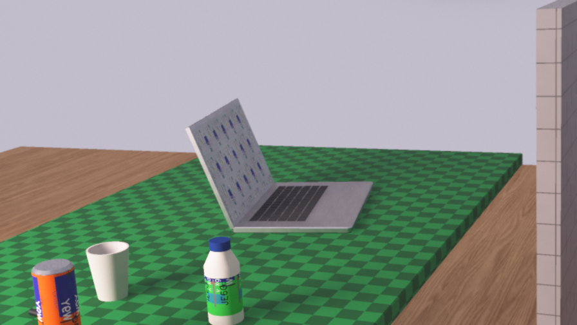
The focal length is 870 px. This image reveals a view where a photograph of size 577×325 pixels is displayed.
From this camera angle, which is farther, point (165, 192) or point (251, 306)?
point (165, 192)

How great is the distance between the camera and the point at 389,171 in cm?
204.5

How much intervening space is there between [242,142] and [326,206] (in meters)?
0.248

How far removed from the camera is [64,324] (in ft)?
3.633

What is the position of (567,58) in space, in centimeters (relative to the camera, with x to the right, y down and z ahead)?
(23.6, -8.8, 73.5)

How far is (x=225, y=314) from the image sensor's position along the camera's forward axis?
1.217 meters

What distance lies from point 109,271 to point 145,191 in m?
0.701

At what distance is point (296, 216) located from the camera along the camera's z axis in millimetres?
1686

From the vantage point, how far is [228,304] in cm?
121.5

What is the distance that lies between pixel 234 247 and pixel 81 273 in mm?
271

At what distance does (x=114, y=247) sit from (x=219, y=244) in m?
0.252

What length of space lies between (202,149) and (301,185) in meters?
0.352

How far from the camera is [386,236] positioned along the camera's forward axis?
61.64 inches

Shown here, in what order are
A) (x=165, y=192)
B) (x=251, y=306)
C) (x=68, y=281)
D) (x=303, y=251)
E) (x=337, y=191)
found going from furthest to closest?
(x=165, y=192)
(x=337, y=191)
(x=303, y=251)
(x=251, y=306)
(x=68, y=281)

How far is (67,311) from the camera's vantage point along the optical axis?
1108 mm

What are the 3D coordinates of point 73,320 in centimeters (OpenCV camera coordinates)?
(-27.8, 20.3, 111.5)

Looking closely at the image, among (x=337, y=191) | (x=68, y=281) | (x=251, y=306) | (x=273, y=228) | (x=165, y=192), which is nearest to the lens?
(x=68, y=281)

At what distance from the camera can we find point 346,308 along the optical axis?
1.254m

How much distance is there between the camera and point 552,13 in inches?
27.57

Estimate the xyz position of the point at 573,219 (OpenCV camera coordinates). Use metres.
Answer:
(0.267, 0.053, 0.811)

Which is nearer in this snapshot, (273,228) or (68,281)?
(68,281)

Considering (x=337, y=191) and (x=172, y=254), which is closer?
(x=172, y=254)

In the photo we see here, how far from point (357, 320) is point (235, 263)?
0.188 m
